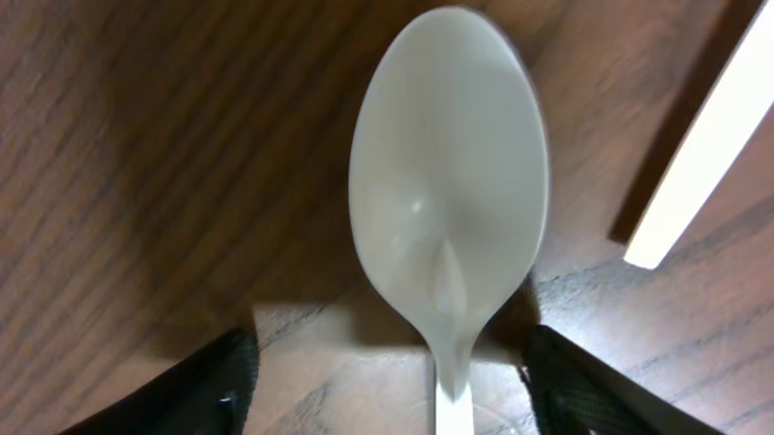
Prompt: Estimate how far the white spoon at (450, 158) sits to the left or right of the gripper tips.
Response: Right: 1.4 cm.

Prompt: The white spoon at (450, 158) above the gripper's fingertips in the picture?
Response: Yes.

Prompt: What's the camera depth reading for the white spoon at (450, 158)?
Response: Approximately 8.0 cm.

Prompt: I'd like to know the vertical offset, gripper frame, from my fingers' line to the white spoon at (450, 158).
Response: Up: 4.8 cm.

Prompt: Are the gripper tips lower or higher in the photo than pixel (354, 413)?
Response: Higher.

